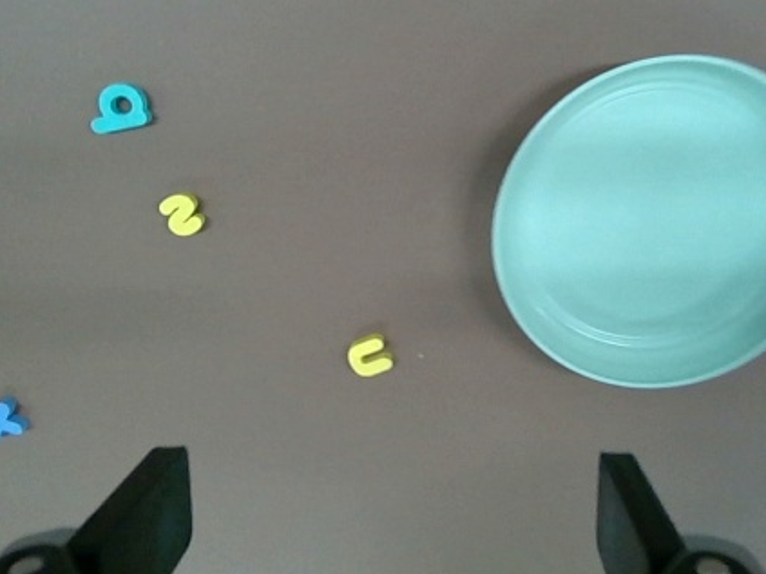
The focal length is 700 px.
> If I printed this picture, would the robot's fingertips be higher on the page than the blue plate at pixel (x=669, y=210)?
No.
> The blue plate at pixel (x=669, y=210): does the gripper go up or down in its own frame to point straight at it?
Go up.
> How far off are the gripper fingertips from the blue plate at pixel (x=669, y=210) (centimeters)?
It's 29.3 centimeters.
